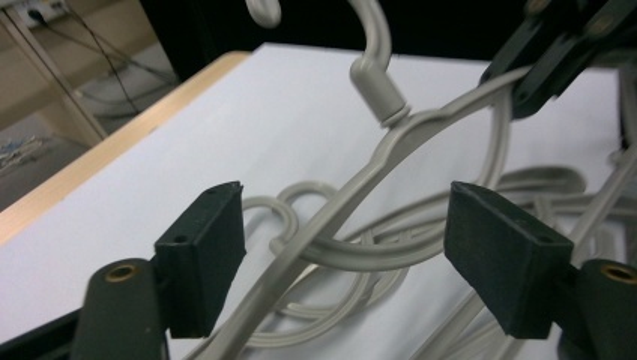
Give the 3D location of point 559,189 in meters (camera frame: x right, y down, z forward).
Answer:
(0.199, 0.009, 0.265)

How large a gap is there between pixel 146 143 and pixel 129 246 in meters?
0.165

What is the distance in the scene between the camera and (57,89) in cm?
128.4

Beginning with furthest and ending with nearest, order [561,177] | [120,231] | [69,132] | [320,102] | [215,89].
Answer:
[69,132], [215,89], [320,102], [120,231], [561,177]

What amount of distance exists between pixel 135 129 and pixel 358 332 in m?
0.426

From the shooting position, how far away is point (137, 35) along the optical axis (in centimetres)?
140.6

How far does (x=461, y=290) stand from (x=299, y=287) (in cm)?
11.6

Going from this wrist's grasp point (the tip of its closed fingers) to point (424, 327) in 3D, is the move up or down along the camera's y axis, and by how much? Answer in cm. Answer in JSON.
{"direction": "down", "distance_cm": 9.1}

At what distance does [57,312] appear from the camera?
0.839 feet

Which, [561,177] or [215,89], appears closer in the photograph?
[561,177]

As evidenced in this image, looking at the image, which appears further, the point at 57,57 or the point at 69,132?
the point at 69,132

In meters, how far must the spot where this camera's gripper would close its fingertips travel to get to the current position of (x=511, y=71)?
0.110

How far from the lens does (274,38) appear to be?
1.136 metres

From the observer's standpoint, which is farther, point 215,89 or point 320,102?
point 215,89

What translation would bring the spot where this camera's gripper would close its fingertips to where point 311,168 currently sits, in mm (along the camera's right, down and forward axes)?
(-16, -17, 227)

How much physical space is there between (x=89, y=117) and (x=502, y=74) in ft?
5.559

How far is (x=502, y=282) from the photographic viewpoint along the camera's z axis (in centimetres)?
7.3

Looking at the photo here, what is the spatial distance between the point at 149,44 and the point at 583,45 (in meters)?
1.677

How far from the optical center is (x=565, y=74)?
5.69 inches

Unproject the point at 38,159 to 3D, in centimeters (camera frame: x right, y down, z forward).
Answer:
(-137.6, -9.6, 159.0)

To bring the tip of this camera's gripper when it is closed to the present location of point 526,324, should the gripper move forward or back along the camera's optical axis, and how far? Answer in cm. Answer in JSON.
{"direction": "back", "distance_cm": 4.4}

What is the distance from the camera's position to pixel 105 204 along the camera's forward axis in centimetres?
33.9

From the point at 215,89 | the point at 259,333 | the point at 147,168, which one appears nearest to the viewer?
the point at 259,333

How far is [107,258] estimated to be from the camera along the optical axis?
287 millimetres

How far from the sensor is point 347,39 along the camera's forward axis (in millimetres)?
988

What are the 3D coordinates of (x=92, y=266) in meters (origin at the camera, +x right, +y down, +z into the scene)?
(-0.198, 0.077, 0.284)
